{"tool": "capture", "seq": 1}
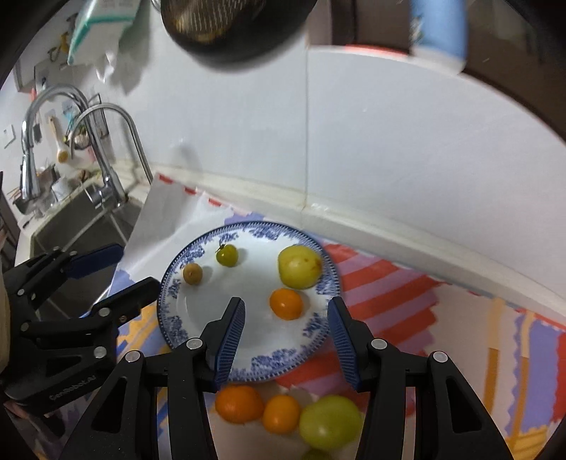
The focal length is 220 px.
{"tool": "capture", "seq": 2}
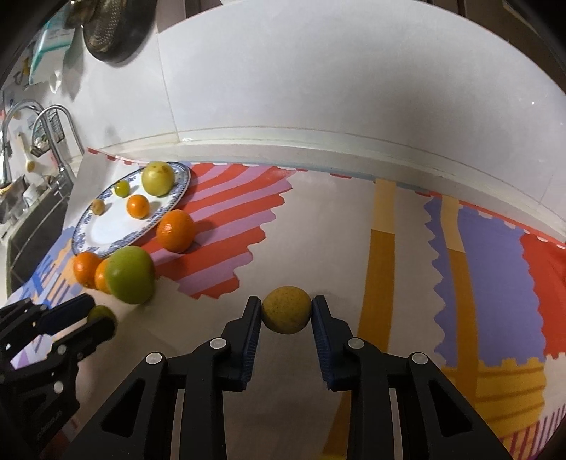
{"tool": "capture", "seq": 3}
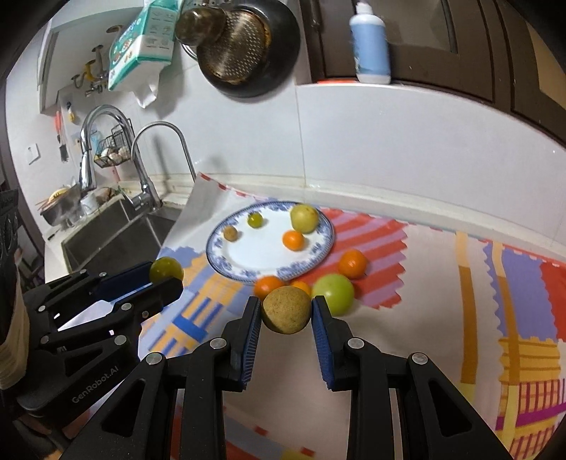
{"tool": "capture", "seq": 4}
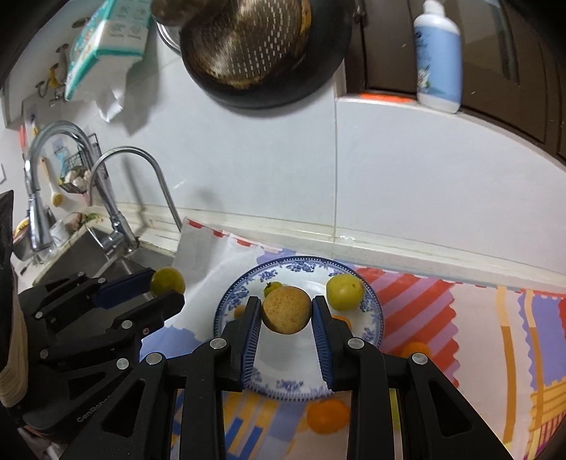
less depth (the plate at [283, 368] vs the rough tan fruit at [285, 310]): the rough tan fruit
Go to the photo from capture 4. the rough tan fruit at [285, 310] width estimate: 2.6cm
